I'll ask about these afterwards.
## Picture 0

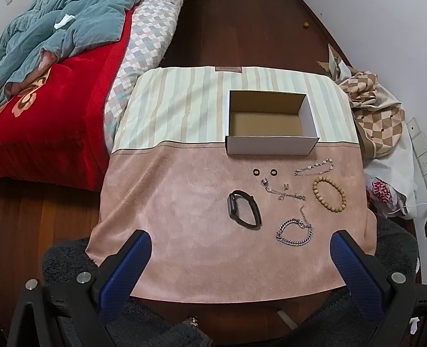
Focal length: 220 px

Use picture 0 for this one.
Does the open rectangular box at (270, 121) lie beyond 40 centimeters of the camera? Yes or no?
Yes.
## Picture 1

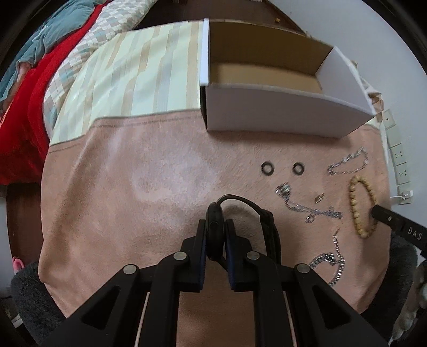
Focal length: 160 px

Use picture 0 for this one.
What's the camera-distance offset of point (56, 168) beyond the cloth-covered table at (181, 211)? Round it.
Around 19 centimeters.
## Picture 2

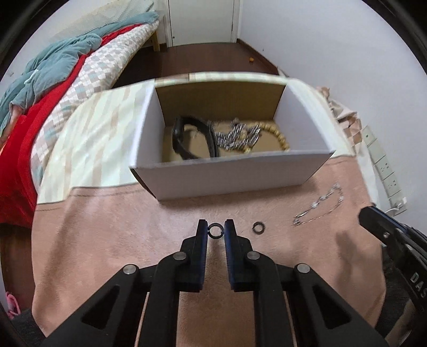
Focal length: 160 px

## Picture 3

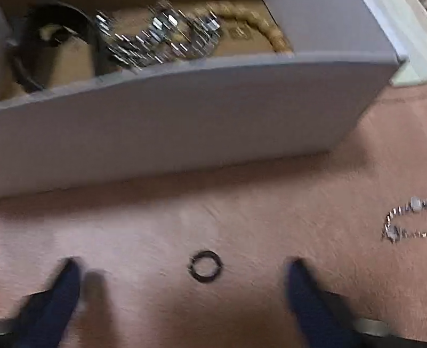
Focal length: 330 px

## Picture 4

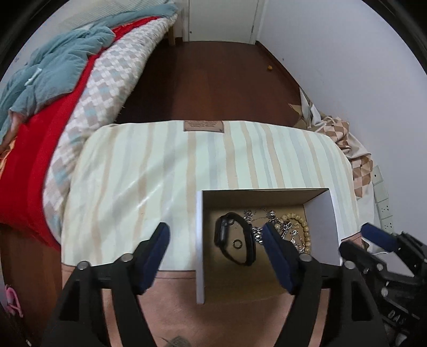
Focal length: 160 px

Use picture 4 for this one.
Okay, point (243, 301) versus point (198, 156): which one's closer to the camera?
Point (243, 301).
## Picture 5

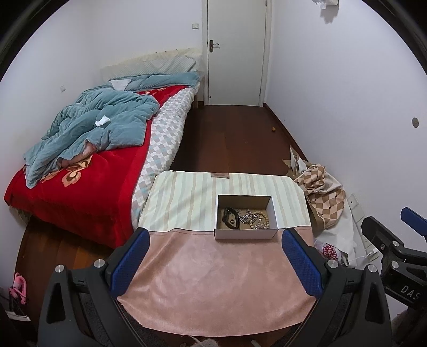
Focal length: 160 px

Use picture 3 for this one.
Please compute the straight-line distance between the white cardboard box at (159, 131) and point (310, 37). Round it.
Around 10 centimeters.
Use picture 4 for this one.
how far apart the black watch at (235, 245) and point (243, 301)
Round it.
Around 9 centimeters.
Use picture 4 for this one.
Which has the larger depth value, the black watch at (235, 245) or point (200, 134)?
Point (200, 134).
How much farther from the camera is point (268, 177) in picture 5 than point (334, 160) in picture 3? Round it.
49 centimeters.
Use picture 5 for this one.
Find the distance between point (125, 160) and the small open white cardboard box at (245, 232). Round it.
Around 57 centimeters.
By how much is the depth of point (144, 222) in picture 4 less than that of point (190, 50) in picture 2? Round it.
124 centimeters.
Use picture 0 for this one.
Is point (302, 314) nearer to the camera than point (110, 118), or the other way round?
Point (110, 118).
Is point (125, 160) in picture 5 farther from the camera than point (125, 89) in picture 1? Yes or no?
Yes.
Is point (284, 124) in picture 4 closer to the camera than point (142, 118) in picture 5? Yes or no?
No.
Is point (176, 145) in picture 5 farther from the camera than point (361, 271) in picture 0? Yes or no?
Yes.
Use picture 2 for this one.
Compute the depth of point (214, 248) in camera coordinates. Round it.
Around 15 centimeters.
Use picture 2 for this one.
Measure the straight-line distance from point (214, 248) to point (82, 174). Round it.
Around 20 centimeters.
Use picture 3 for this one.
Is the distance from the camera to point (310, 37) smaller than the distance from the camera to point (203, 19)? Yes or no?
Yes.
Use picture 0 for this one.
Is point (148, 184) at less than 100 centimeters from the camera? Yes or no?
Yes.
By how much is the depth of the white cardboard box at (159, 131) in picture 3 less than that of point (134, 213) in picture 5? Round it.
41 centimeters.
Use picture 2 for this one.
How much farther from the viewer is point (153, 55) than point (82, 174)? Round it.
Around 123 centimeters.
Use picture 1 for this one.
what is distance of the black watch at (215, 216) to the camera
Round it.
Around 11 centimeters.
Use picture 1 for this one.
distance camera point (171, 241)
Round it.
Around 14 centimeters.
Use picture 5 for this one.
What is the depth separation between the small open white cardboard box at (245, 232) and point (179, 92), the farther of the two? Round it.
Around 97 centimeters.
